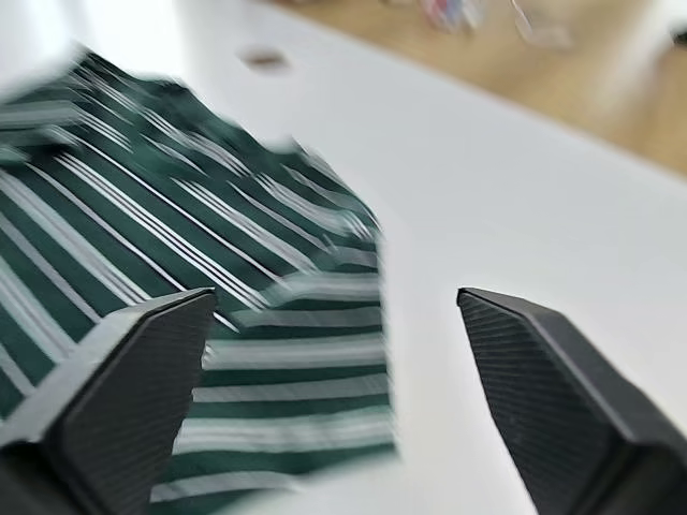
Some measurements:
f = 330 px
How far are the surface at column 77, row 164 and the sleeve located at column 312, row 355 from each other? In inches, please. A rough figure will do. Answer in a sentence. Measured point to point, the surface at column 77, row 164 and the sleeve located at column 312, row 355 are 9 inches apart.
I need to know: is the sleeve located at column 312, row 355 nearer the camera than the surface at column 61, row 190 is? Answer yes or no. Yes
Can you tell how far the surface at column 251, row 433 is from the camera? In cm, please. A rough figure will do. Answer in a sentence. Measured from the camera, the surface at column 251, row 433 is 14 centimetres away.
